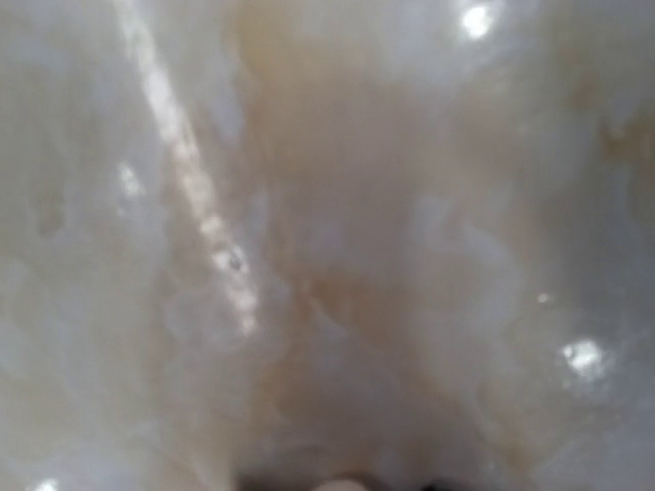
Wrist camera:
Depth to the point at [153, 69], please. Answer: around 80mm
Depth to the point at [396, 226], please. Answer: around 81mm
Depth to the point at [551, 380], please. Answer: around 84mm
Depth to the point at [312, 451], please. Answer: around 93mm
